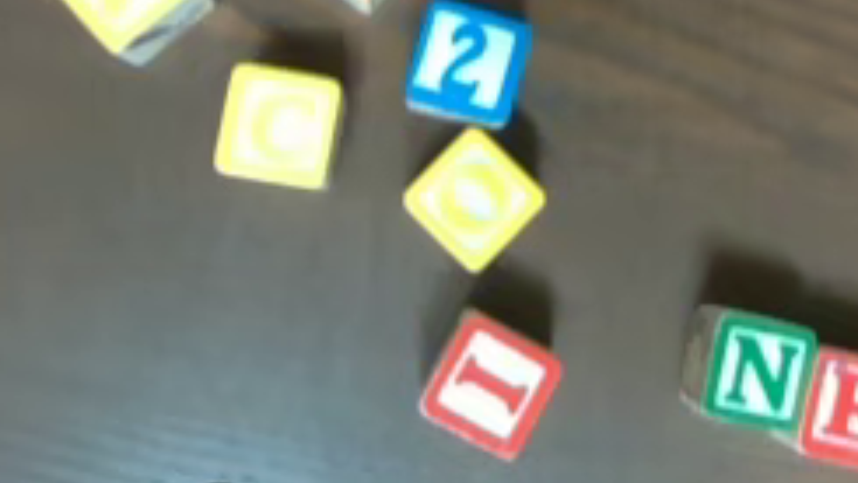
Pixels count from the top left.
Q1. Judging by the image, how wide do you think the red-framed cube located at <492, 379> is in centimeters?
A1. 3.1 centimetres

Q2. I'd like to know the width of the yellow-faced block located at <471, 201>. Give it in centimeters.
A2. 2.9 centimetres

